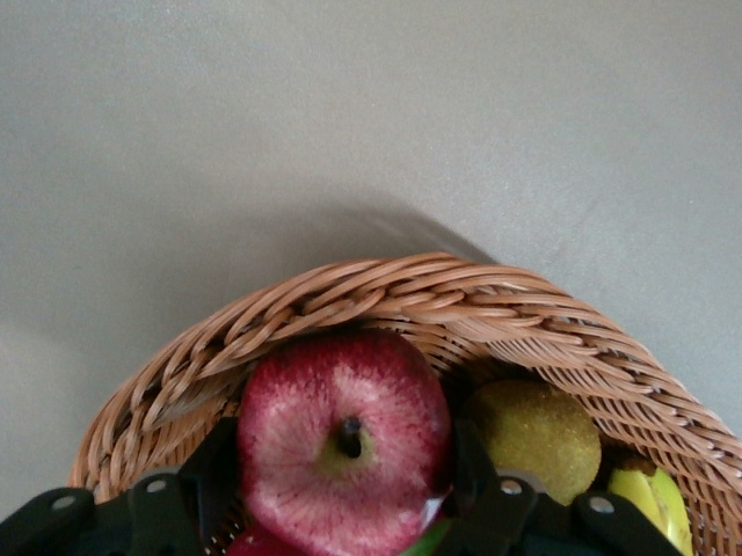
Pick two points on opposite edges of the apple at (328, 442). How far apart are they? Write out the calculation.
Real span: about 6.5 cm
Opposite edges: (237, 442), (450, 442)
Apparent span = 450 - 237 = 213 px
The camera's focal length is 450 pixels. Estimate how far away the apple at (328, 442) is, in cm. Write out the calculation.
Distance = focal length * real span / apparent span = 450 * 6.5 / 213 = 13.7 cm
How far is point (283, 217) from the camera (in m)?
0.19
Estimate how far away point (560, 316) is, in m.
0.15
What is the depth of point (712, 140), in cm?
19.9
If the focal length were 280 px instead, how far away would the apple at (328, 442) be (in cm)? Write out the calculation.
Distance = focal length * real span / apparent span = 280 * 6.5 / 213 = 8.5 cm
